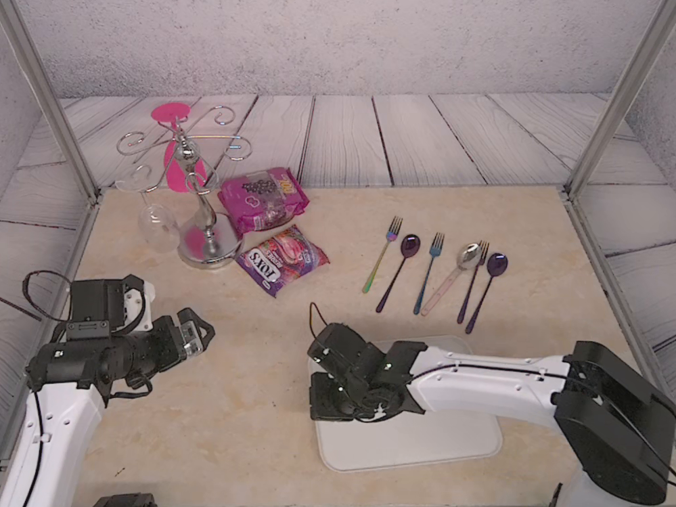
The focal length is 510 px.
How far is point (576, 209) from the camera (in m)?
1.253
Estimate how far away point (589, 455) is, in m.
0.462
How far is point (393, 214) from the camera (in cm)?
117.8
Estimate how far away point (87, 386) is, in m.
0.517
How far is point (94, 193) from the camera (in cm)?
125.8
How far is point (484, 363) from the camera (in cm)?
55.6
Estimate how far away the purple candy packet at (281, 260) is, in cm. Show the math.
Opposite edges: (252, 278), (310, 242)
Real size: about 14.3 cm
Size in the image = sqrt((310 - 252)^2 + (278 - 242)^2) = 68 px
Depth = focal length * real size / size in the image = 510 * 14.3 / 68 = 107.2 cm
